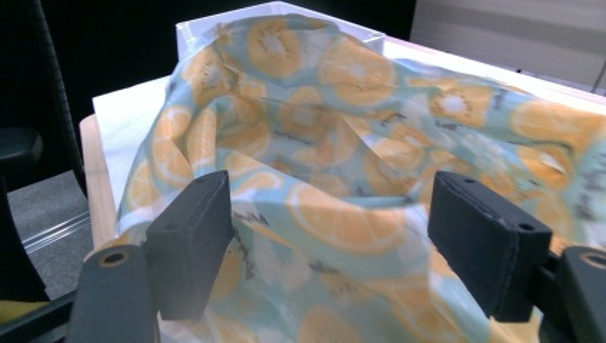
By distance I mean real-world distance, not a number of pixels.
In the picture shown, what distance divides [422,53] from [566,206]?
17.88 inches

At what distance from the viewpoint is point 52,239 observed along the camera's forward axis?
123.2cm

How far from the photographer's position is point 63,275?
1098 millimetres

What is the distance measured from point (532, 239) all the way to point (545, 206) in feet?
0.322

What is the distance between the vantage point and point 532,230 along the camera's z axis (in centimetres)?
6.6

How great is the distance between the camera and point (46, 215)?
1.344 metres

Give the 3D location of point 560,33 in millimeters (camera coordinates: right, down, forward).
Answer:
(950, -506, 1135)

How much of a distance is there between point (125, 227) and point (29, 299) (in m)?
0.477

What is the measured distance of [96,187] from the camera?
34.0 centimetres

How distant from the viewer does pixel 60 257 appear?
3.799ft

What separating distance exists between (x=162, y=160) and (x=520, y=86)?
0.460m

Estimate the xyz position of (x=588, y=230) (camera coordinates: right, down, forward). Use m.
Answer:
(0.114, 0.024, 0.123)

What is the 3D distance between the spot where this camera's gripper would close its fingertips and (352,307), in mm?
74

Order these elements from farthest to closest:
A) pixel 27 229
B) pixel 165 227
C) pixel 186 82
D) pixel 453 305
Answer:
1. pixel 27 229
2. pixel 186 82
3. pixel 453 305
4. pixel 165 227

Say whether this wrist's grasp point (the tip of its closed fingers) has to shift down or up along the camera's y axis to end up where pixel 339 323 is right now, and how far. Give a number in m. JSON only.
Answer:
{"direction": "down", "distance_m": 0.070}

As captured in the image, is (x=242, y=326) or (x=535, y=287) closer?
(x=535, y=287)

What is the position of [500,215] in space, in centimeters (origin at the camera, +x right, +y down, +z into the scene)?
(4.6, 1.0, 7.2)

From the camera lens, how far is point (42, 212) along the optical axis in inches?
53.43

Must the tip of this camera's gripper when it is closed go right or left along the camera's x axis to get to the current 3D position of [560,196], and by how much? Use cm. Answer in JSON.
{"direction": "right", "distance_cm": 10.5}

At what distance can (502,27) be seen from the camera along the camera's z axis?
1.259 meters

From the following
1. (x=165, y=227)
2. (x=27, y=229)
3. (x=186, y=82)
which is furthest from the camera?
(x=27, y=229)

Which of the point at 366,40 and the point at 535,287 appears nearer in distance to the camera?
the point at 535,287

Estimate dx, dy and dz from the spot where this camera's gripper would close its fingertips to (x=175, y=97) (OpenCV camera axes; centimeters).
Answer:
(-7.9, -4.7, 5.7)

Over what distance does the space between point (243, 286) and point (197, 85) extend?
0.123 meters

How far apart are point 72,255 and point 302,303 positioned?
1344mm

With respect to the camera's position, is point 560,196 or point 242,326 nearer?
point 560,196

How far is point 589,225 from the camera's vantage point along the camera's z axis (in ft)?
0.404
